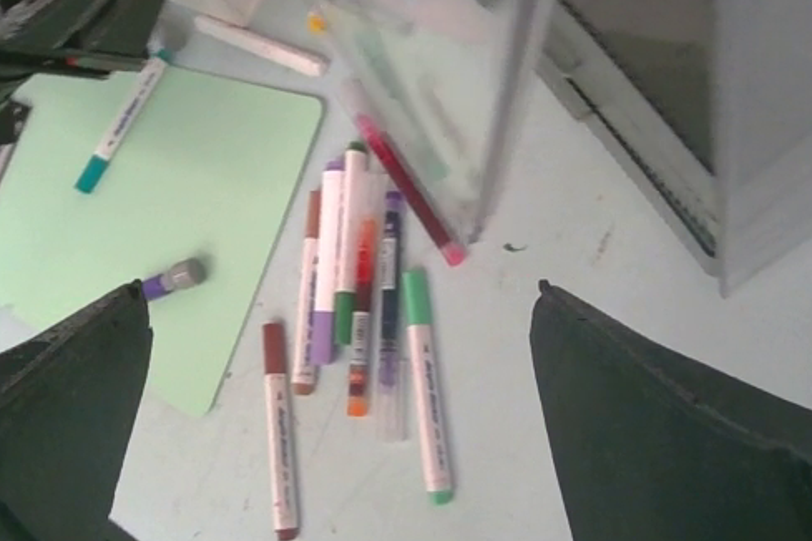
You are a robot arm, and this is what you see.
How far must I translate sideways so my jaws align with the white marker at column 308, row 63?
left: 2.3cm

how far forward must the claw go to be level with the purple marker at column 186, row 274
approx. 18.2cm

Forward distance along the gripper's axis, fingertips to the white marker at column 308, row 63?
approx. 29.4cm

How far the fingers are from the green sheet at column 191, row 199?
approx. 36.4cm

